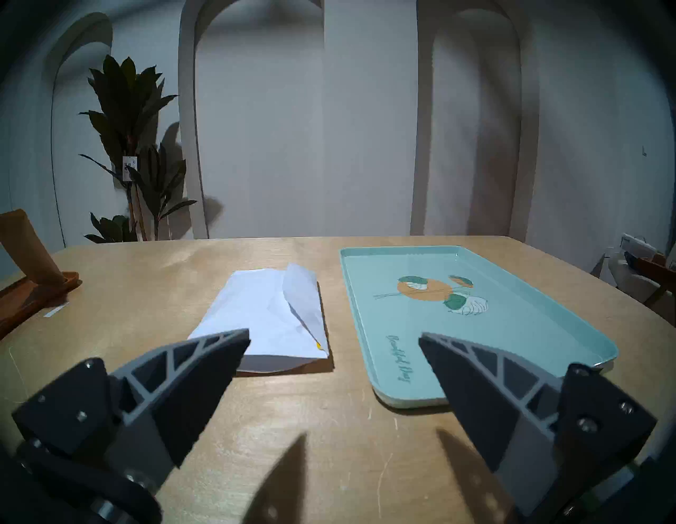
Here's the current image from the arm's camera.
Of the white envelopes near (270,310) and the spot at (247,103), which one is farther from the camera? the spot at (247,103)
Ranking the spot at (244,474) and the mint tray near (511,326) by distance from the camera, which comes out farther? the mint tray near (511,326)
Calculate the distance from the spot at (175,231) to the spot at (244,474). ~1.6 m
